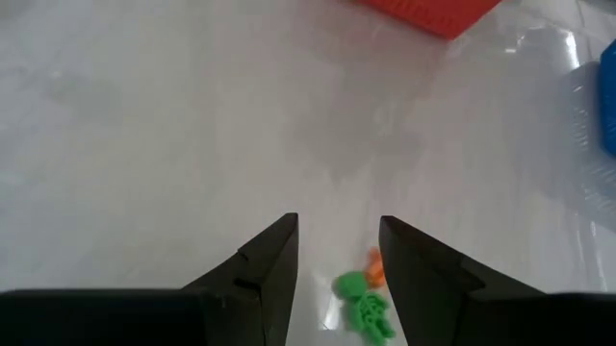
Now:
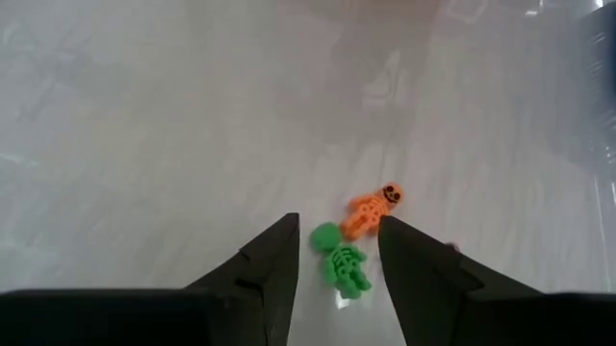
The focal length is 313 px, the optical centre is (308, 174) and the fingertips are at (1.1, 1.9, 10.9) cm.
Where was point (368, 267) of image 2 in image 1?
[391, 314]
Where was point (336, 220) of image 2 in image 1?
[359, 266]
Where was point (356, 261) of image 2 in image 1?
[381, 309]
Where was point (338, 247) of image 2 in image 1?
[364, 295]
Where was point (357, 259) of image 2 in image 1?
[382, 306]
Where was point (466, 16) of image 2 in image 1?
[462, 60]
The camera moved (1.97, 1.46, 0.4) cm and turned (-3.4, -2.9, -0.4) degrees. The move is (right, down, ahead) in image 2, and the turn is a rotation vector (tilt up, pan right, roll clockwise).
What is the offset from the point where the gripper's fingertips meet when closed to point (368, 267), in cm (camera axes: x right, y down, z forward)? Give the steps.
Match in image 1: (391, 314)
Lens distortion: small
Corrected for the turn = (391, 314) rotated by (3.4, 2.9, 0.4) degrees = (405, 295)
Disparity in x = 405 - 368 = 37 px
Pixels from centre = 405 - 308 = 97 px
Depth = (focal length * move right - pixels from centre * move ahead) / disparity = (313 * 1.97 - 97 * 0.4) / 37 = (616.61 - 38.8) / 37 = 577.81 / 37 = 15.6 cm
Right of the camera = (x - centre x) * depth / focal length = (368 - 308) * 15.6 / 313 = 3.0 cm
Down from the camera = (y - centre y) * depth / focal length = (267 - 174) * 15.6 / 313 = 4.6 cm
From the fingertips = (right, down, depth) - fingertips = (3.0, 4.6, 15.6) - (1.1, 1.9, 10.9) = (1.9, 2.7, 4.7) cm
Would the fingertips close on that exact spot? no
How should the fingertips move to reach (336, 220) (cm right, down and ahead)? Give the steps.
Match in image 1: (359, 266)
Lens distortion: small
Corrected for the turn = (359, 266) rotated by (3.4, 2.9, 0.4) degrees = (374, 247)
Disparity in x = 374 - 336 = 38 px
Pixels from centre = 374 - 308 = 66 px
Depth = (focal length * move right - pixels from centre * move ahead) / disparity = (313 * 1.97 - 66 * 0.4) / 38 = (616.61 - 26.4) / 38 = 590.21 / 38 = 15.5 cm
Right of the camera = (x - centre x) * depth / focal length = (336 - 308) * 15.5 / 313 = 1.4 cm
Down from the camera = (y - centre y) * depth / focal length = (220 - 174) * 15.5 / 313 = 2.3 cm
From the fingertips = (right, down, depth) - fingertips = (1.4, 2.3, 15.5) - (1.1, 1.9, 10.9) = (0.3, 0.4, 4.6) cm
Would the fingertips close on that exact spot? no
